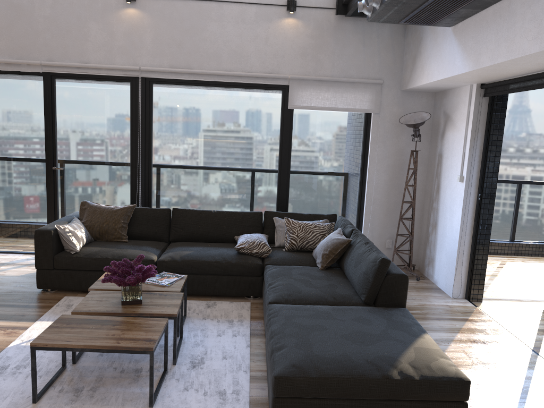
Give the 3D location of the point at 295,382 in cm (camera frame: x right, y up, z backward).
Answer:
(11, -84, -231)

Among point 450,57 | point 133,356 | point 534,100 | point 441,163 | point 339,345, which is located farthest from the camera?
point 534,100

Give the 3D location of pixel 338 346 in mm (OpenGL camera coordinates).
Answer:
(365, -738, -2579)

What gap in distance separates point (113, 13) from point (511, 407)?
5.02 m

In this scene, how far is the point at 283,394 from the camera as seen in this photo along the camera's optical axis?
231 cm

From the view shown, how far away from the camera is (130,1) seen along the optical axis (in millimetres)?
4894

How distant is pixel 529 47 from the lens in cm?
281

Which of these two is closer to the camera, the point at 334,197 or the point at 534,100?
the point at 334,197

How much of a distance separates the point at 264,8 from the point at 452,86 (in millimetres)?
2129

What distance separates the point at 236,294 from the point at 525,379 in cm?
234

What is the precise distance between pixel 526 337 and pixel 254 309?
2.25m

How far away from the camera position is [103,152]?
17.5 feet

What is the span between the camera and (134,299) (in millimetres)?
3096

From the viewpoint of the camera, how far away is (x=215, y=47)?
16.7 ft

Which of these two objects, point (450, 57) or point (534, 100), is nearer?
point (450, 57)

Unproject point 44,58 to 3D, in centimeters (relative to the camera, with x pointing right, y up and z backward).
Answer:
(-244, 164, -505)

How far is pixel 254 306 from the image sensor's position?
13.6 ft

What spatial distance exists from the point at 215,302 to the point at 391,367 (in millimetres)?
2111

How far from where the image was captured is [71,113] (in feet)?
17.2

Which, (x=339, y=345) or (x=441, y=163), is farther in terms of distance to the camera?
(x=441, y=163)

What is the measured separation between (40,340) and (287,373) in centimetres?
134

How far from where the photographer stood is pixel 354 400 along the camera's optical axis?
235 centimetres

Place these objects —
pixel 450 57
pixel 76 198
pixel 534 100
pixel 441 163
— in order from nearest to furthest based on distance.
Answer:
pixel 450 57, pixel 441 163, pixel 76 198, pixel 534 100
